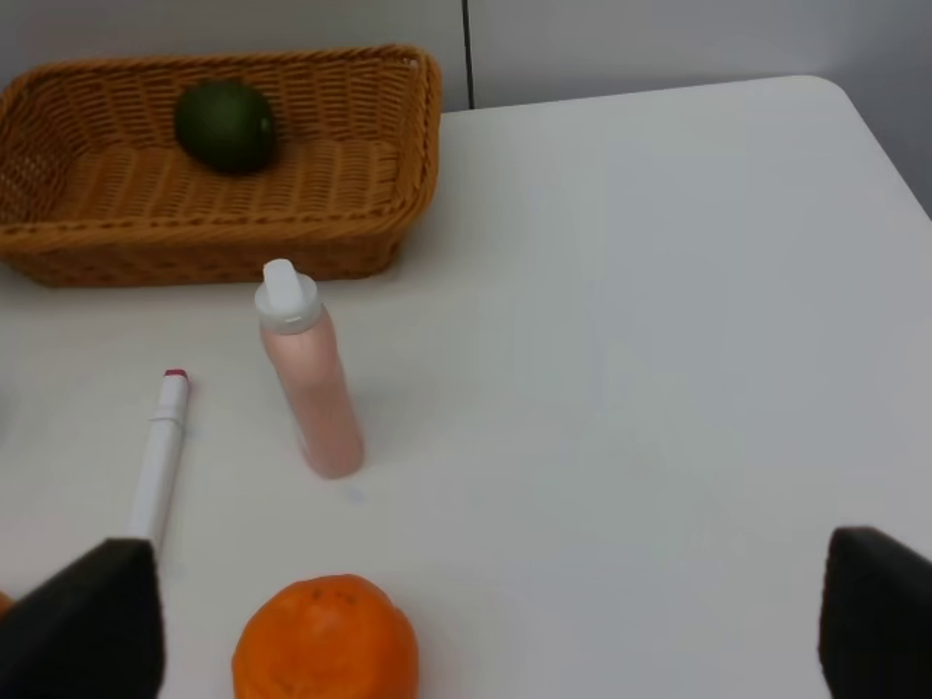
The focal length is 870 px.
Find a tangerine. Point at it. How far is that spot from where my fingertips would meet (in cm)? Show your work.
Where the fingertips would meet: pixel (497, 580), depth: about 12.0 cm
Tangerine: pixel (328, 641), depth: about 33.8 cm
Ahead = object depth - fingertip depth = 33.8 - 12.0 = 21.8 cm
Right of the fingertips: about -5.6 cm
Down from the fingertips: about 7.9 cm
Total distance = sqrt(ahead^2 + right^2 + down^2) = sqrt(21.8^2 + (-5.6)^2 + 7.9^2) = 23.9 cm
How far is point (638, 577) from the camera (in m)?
0.40
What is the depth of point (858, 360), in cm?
48.1
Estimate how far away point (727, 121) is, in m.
0.64
